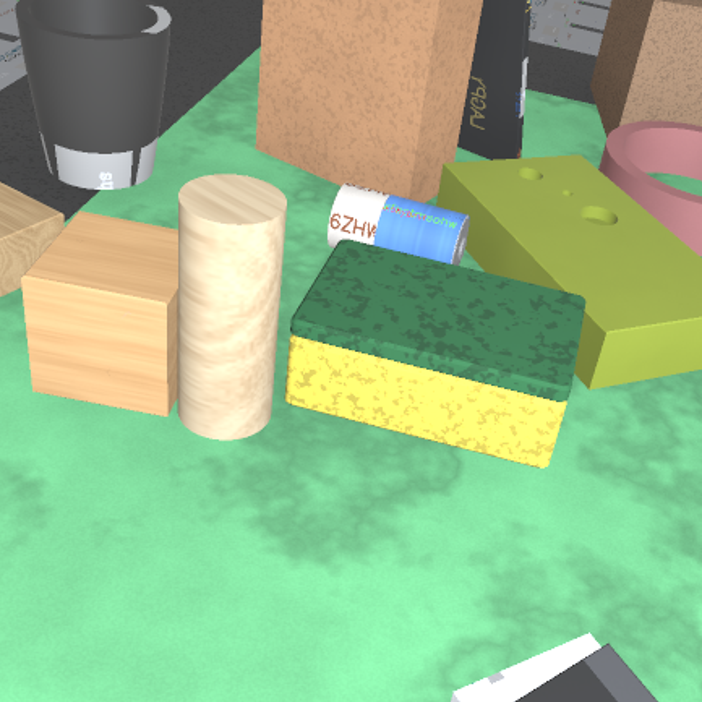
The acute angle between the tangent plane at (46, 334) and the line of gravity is 0°.
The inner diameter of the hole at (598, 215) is 1.6 cm.
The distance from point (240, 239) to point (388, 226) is 12.6 cm.
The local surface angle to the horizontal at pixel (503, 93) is 72°.
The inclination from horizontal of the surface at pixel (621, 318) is 0°.
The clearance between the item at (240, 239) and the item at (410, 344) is 0.5 cm.
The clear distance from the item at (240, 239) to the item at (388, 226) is 8.7 cm.
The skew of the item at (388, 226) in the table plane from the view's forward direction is 75°.
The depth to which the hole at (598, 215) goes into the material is 0.5 cm.
